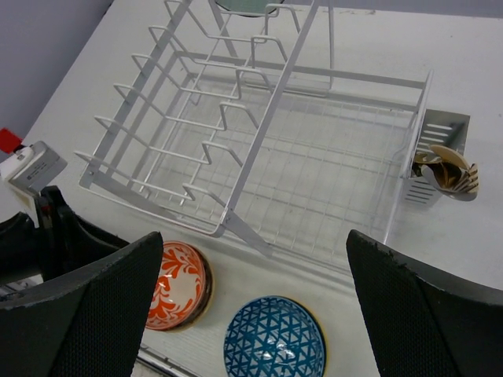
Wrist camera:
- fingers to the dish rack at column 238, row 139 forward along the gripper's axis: 347 mm
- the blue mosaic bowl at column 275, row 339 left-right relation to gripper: right
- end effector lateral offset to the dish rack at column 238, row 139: left by 34 mm
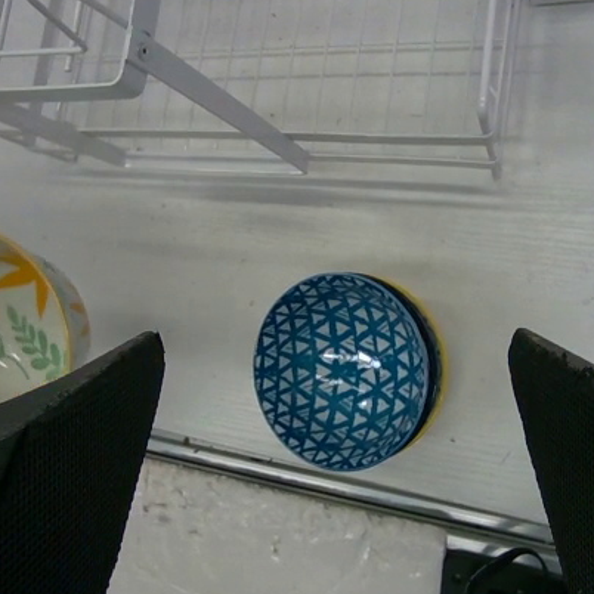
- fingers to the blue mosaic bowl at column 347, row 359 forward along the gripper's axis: 118 mm
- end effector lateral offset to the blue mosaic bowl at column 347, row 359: right by 6 mm
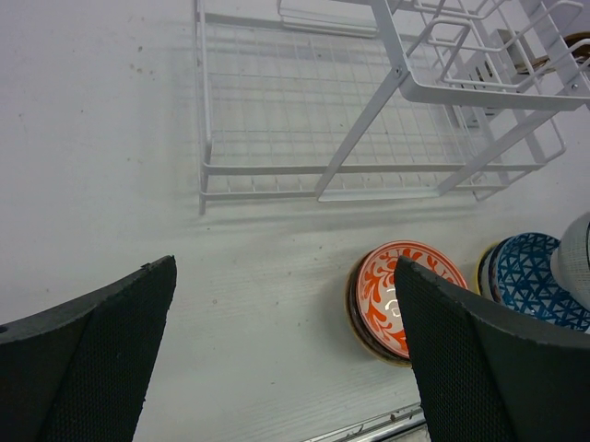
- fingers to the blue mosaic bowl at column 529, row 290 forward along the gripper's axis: 142 mm
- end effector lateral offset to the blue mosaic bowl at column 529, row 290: right by 283 mm
